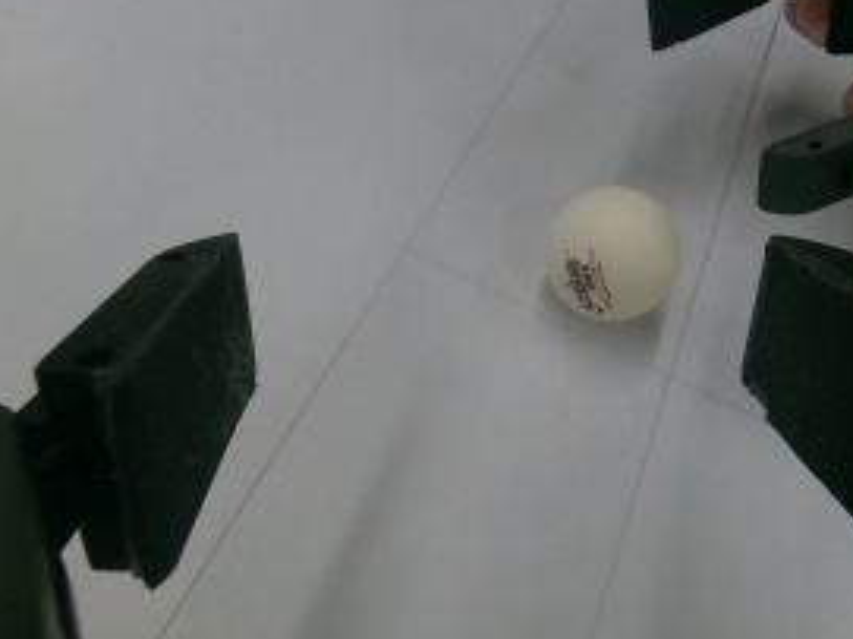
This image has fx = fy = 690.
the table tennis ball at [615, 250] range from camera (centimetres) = 19
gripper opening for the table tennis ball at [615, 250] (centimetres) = 4
